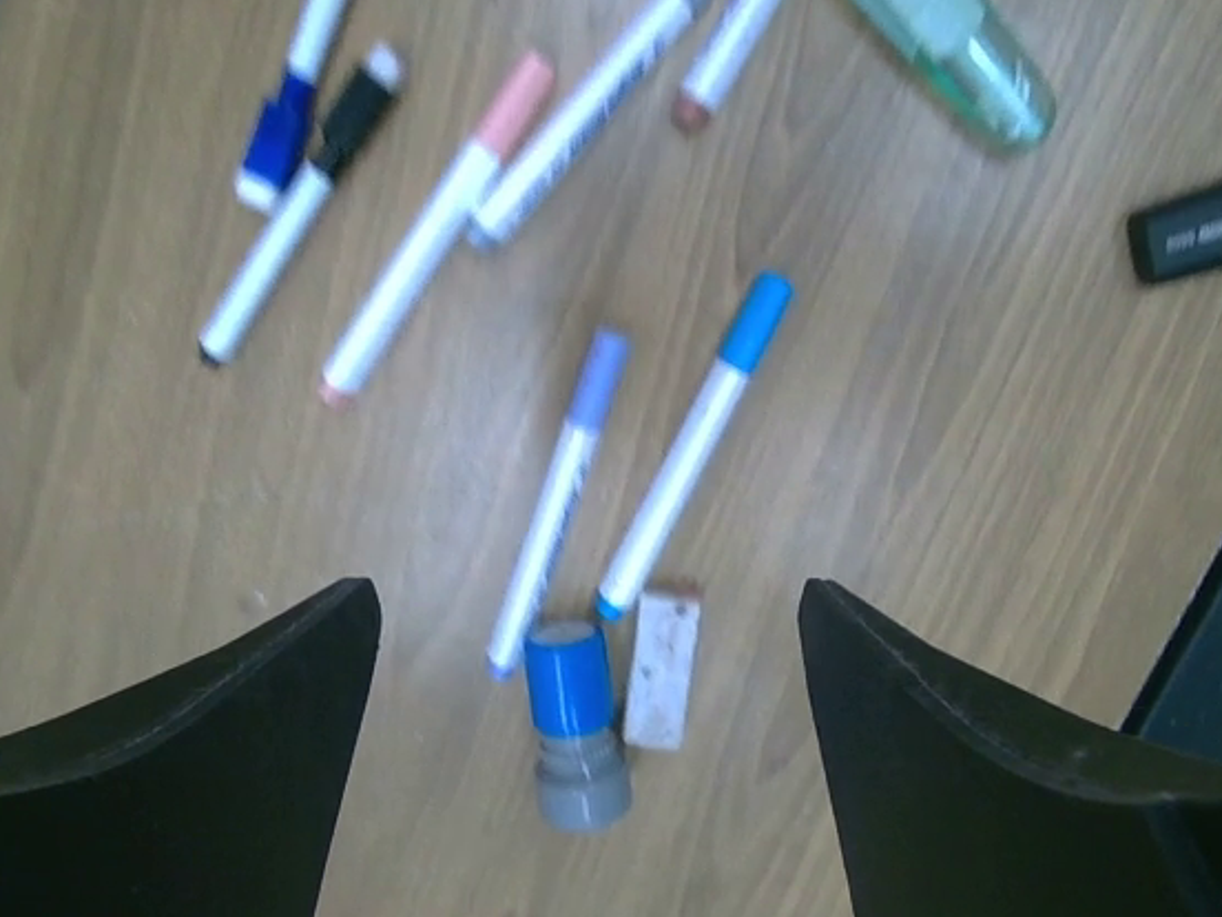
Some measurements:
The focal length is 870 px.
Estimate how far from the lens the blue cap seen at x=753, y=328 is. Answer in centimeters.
26.6

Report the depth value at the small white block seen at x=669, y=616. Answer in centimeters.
28.7

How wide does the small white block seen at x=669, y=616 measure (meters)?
0.019

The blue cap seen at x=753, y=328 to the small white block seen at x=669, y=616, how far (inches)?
3.8

